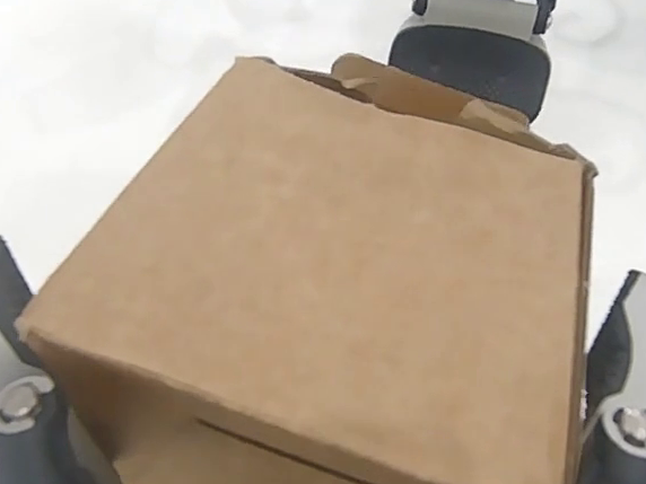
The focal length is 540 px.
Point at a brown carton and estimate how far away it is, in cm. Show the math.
Pixel: (320, 328)
Edge pixels: (102, 217), (578, 401)
Span in pixels = sqrt((578 - 102)**2 + (401 - 217)**2) = 510 px
Actual span ~ 8.2 cm
Depth = focal length * actual span / span in pixels = 540 * 8.2 / 510 = 8.7 cm
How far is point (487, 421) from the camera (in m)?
0.08
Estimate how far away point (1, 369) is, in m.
0.08
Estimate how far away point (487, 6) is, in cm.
18.6
